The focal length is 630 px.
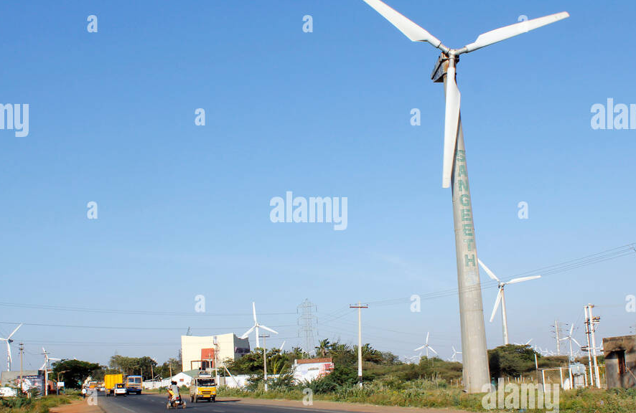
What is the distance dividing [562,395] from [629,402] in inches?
238

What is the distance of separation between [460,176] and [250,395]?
38.9m

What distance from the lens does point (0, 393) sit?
46.3 meters

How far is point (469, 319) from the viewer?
33.9 meters

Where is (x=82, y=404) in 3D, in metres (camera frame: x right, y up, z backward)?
(-22.54, -18.90, -59.32)

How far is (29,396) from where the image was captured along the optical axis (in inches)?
2150

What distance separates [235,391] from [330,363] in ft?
39.0

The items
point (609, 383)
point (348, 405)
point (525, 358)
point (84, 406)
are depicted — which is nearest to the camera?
point (609, 383)

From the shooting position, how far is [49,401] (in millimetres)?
59382

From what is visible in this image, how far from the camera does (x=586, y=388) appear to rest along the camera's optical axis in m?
31.7

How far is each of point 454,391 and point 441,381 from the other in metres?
7.10

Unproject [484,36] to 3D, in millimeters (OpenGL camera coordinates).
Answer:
(9056, 9219, -35390)

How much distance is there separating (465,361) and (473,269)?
4.96 m

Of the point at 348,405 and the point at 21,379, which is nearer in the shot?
the point at 348,405

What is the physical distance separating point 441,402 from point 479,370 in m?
2.62

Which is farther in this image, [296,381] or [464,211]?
[296,381]

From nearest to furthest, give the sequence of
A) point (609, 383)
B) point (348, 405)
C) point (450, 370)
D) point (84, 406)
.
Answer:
point (609, 383), point (348, 405), point (84, 406), point (450, 370)

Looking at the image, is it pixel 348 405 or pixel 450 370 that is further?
pixel 450 370

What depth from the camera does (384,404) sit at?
1502 inches

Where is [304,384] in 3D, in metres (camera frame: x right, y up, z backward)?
(-1.21, -16.23, -56.85)

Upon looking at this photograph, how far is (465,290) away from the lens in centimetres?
3394

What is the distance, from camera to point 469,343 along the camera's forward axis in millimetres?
33801

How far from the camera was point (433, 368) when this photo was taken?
76.4 meters
